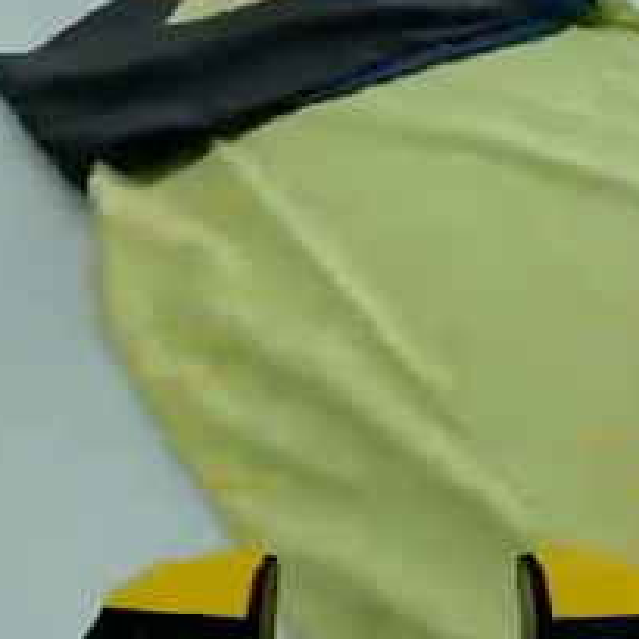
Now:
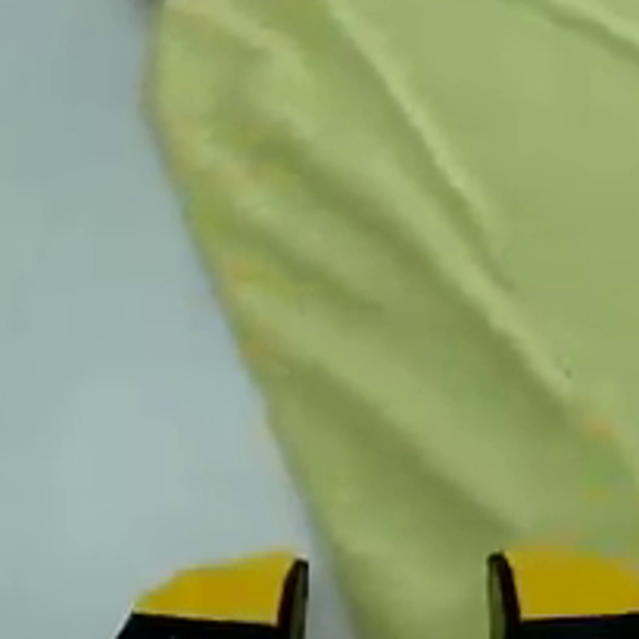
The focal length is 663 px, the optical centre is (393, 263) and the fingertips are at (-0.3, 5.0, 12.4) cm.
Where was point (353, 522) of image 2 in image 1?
out of view
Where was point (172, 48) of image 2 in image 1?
[115, 258]
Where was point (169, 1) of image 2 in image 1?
[104, 210]
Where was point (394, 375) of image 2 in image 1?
[376, 548]
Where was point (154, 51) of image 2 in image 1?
[98, 263]
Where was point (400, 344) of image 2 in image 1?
[377, 517]
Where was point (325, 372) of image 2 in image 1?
[311, 554]
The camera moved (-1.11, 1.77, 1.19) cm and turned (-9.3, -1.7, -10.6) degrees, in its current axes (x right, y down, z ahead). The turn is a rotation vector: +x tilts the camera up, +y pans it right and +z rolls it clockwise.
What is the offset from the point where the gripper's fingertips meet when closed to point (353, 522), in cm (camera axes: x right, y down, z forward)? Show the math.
In image 1: out of view, so can't triangulate
Depth ≈ 13.5 cm
Right of the camera ≈ -0.9 cm
Down from the camera ≈ 5.6 cm
Offset = (right, down, depth) - fingertips = (-0.9, 5.6, 13.5) - (-0.3, 5.0, 12.4) = (-0.6, 0.6, 1.1) cm
Is that point where the fingertips would close? maybe
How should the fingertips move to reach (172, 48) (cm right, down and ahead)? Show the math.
In image 1: (115, 258)
Lens distortion: too large to triangulate
Depth ≈ 19.9 cm
Right of the camera ≈ -7.2 cm
Down from the camera ≈ -7.0 cm
Offset = (right, down, depth) - fingertips = (-7.2, -7.0, 19.9) - (-0.3, 5.0, 12.4) = (-6.9, -12.0, 7.5) cm
Is that point where the fingertips would close? no
